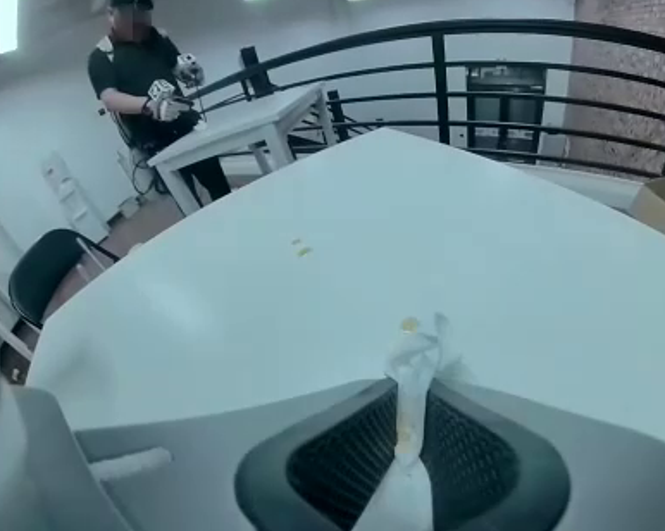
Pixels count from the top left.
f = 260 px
1. Report the depth value at the spot at column 474, row 85.
Approximately 4.00 meters.
2. Would you say the spot at column 288, row 257 is behind the spot at column 584, row 288, depth-wise, from the camera's view? (yes/no)
Yes.
3. Depth check: is the spot at column 591, row 145 in front of the spot at column 502, row 114 from the camera's point of view? (yes/no)
Yes.
4. Is the spot at column 416, row 76 or the spot at column 410, row 378 the nearer one?
The spot at column 410, row 378.
